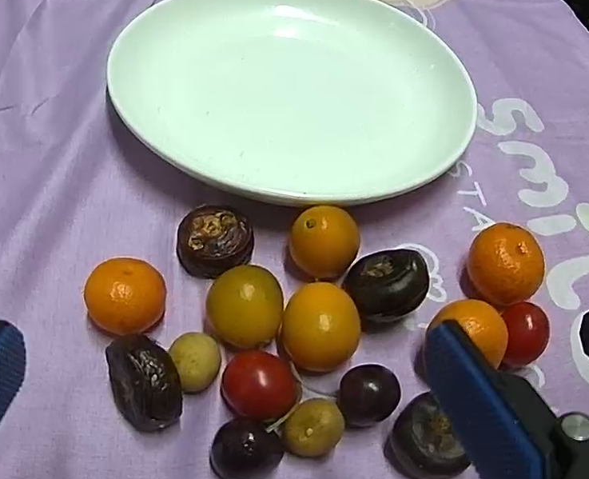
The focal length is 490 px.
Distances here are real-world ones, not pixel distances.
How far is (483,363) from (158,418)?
13.4cm

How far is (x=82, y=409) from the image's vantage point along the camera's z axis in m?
0.195

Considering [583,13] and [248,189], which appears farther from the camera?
[583,13]

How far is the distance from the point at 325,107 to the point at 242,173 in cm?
9.1

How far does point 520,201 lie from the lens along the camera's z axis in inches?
12.13

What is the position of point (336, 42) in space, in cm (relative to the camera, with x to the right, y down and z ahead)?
(3.9, -16.2, 38.6)

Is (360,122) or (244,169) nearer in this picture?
(244,169)

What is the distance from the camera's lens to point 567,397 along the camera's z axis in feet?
0.738

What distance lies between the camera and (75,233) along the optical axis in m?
0.250

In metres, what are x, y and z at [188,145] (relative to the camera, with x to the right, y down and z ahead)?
(-0.064, -0.057, 0.289)

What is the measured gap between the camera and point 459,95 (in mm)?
329

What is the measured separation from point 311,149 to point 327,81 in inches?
2.99

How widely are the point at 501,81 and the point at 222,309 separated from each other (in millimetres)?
327

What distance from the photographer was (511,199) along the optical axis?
0.309 meters

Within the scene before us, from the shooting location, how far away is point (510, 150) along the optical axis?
338 mm

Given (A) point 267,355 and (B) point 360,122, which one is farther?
(B) point 360,122

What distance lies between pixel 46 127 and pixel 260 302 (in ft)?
0.660

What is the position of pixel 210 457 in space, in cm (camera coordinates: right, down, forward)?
(-3.2, 9.2, 18.9)

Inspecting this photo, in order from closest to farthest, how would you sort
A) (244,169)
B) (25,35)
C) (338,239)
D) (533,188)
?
1. (338,239)
2. (244,169)
3. (533,188)
4. (25,35)

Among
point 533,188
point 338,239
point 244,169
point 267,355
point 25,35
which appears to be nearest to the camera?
point 267,355

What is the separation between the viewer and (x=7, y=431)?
180 mm

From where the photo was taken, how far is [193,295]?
0.241 meters

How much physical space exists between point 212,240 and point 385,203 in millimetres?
112
